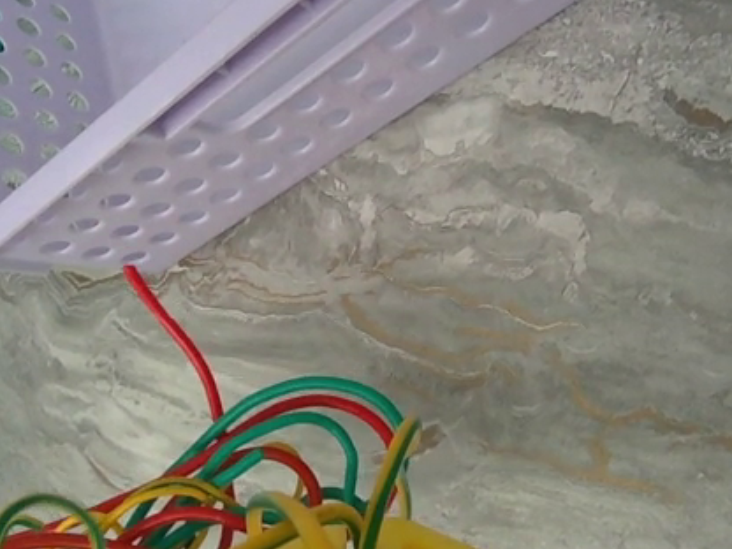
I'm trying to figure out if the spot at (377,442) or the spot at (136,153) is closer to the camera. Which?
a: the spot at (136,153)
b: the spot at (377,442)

a: the spot at (136,153)

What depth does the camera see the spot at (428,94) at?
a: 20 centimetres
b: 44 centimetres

a: 20 centimetres

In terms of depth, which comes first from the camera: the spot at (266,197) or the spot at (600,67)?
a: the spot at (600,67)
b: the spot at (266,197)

a: the spot at (600,67)

